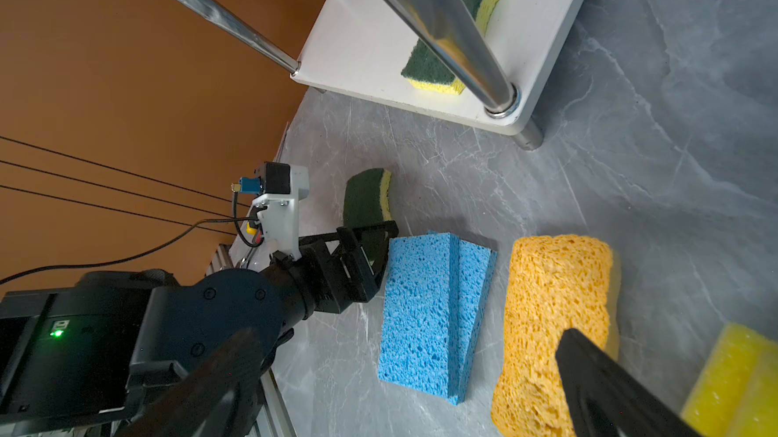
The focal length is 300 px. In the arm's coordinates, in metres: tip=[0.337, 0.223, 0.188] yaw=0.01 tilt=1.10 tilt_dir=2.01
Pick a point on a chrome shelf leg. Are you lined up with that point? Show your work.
Chrome shelf leg: at (434, 12)
Going straight down, the gripper lands at: (528, 341)
Gap right in the image ≈ 0.010 m, after correcting for the viewing angle (in raw pixels, the point is left of the landing spot)
Gap up in the image ≈ 0.156 m
Image right, in the arm's axes = (cos(yaw), sin(yaw)) = (cos(0.01), sin(0.01)) = (1.000, 0.010)
Image up, in the arm's axes = (-sin(yaw), cos(yaw)) = (-0.010, 1.000)
Move = gap right × image right + gap up × image up = 0.010 × (1.000, 0.010) + 0.156 × (-0.010, 1.000) = (0.008, 0.156) m
New position = tip + move = (0.337, 0.223) + (0.008, 0.156) = (0.345, 0.379) m
Distance to move = √(0.008² + 0.156²) = 0.156 m
Lined up (within 0.02 m)? 0.156 ≥ 0.02, so no
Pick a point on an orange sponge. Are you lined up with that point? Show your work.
Orange sponge: at (552, 321)
Going straight down, the gripper lands at: (528, 341)
Gap right in the image ≈ 0.015 m
Gap up in the image ≈ 0.010 m
Image right, in the arm's axes = (cos(yaw), sin(yaw)) = (cos(0.01), sin(0.01)) = (1.000, 0.010)
Image up, in the arm's axes = (-sin(yaw), cos(yaw)) = (-0.010, 1.000)
Move = gap right × image right + gap up × image up = 0.015 × (1.000, 0.010) + 0.010 × (-0.010, 1.000) = (0.015, 0.010) m
New position = tip + move = (0.337, 0.223) + (0.015, 0.010) = (0.352, 0.233) m
Distance to move = √(0.015² + 0.010²) = 0.018 m
Lined up (within 0.02 m)? 0.018 < 0.02, so yes
